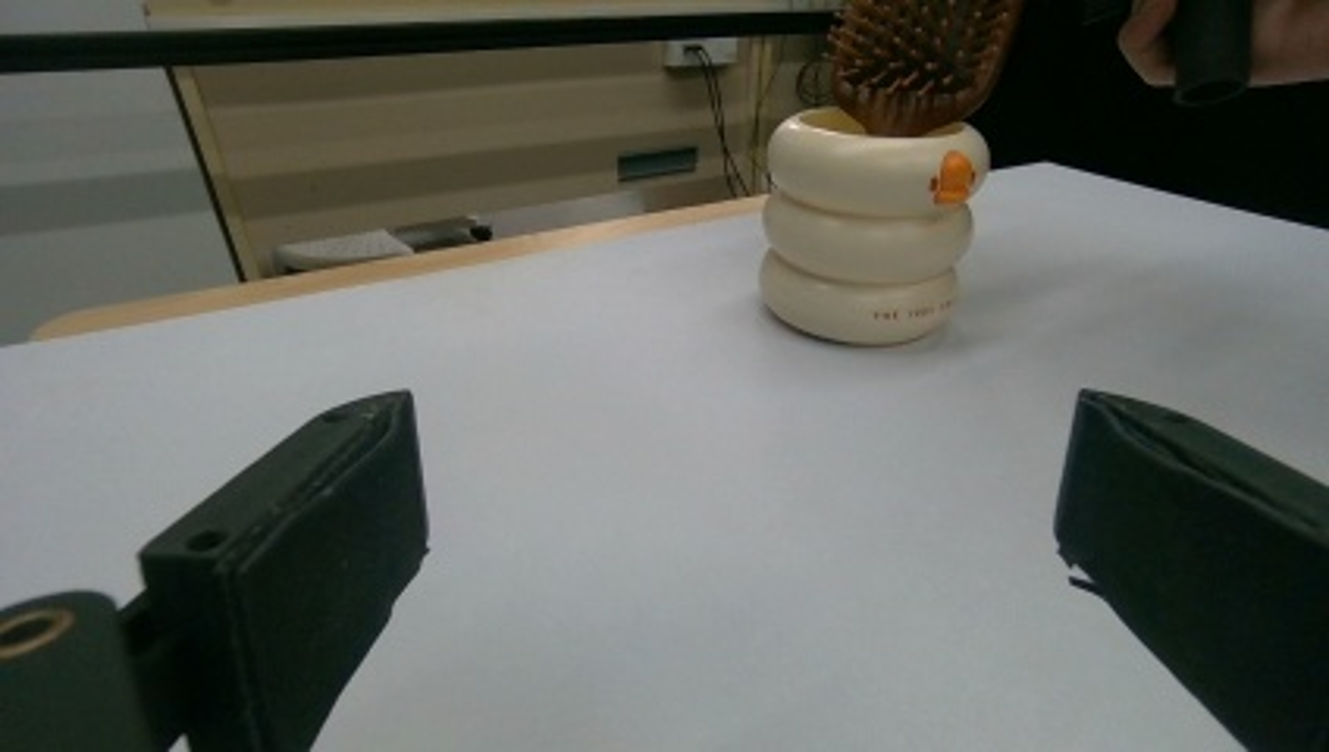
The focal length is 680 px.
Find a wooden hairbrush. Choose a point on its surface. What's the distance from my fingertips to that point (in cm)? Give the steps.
Where the fingertips would meet: at (727, 415), depth ~ 11.2 cm
Wooden hairbrush: at (919, 51), depth ~ 31.4 cm
Ahead = object depth - fingertip depth = 31.4 - 11.2 = 20.2 cm
Right of the fingertips ~ 10.9 cm
Down from the fingertips ~ -15.7 cm
Distance = sqrt(ahead**2 + right**2 + down**2) = sqrt(20.2**2 + 10.9**2 + (-15.7)**2) = 27.8 cm
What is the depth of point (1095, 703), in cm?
17.3
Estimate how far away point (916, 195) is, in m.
0.292
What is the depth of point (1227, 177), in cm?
78.1
